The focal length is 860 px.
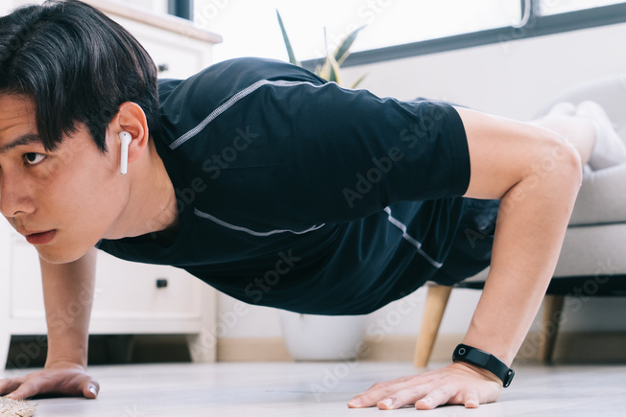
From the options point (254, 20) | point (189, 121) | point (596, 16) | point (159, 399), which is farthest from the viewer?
point (254, 20)

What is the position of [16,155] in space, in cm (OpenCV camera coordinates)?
(-31, -6, 90)

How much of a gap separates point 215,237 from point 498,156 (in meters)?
0.36

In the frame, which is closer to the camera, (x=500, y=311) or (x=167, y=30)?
(x=500, y=311)

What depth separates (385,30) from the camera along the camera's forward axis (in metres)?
3.17

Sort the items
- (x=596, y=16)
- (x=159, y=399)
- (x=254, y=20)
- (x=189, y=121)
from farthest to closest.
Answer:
(x=254, y=20) → (x=596, y=16) → (x=159, y=399) → (x=189, y=121)

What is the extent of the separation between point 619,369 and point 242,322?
1.64 meters

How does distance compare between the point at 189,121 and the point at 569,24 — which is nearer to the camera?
the point at 189,121

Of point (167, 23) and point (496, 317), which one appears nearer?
point (496, 317)

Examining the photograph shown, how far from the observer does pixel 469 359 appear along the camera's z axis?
108 cm

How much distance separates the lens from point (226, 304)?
10.7 feet

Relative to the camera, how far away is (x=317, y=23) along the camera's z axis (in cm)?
337

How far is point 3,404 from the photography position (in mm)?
1049

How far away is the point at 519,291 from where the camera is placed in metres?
1.08

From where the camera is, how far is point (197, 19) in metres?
3.70

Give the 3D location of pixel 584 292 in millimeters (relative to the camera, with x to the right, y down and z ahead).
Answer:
(679, 211, 2184)

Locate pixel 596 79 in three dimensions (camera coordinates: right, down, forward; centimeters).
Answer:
(84, -38, 255)

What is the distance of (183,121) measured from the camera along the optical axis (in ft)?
3.30

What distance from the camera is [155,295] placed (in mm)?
2899

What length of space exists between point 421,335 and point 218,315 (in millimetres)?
1190

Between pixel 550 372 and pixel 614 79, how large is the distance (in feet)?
3.27

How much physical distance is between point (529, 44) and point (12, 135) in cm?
218

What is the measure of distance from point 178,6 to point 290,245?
2.80m
